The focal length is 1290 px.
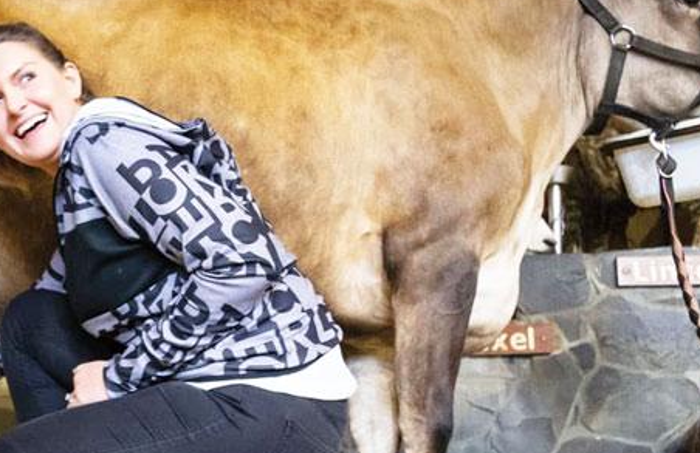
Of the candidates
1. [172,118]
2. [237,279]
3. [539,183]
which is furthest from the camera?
[539,183]

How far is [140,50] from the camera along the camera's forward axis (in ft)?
9.54

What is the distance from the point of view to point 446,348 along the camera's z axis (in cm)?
298

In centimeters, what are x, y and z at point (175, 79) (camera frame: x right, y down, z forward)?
(-39, -33, 291)

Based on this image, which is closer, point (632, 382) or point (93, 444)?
point (93, 444)

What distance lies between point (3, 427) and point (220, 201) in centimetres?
234

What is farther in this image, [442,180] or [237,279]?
[442,180]

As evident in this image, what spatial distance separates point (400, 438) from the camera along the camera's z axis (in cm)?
328

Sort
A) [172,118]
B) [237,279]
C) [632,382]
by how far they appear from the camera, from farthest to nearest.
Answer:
[632,382] > [172,118] > [237,279]

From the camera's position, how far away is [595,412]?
14.6 ft

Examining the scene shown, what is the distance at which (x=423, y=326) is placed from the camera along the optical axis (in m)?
2.98

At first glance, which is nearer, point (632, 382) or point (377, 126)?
point (377, 126)

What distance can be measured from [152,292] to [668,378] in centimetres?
294

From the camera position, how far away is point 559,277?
4566 millimetres

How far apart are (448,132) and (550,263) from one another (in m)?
1.54

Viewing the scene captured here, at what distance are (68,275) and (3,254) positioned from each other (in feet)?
2.72

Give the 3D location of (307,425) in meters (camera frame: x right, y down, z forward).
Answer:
(-0.06, 0.30, 1.91)

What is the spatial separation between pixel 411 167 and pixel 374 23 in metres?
0.41

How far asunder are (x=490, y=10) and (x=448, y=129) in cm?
51

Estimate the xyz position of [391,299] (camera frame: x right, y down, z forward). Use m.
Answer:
(0.10, 0.17, 3.07)

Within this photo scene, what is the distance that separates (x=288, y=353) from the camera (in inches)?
74.6

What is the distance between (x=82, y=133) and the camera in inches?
75.0

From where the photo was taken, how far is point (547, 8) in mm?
3514
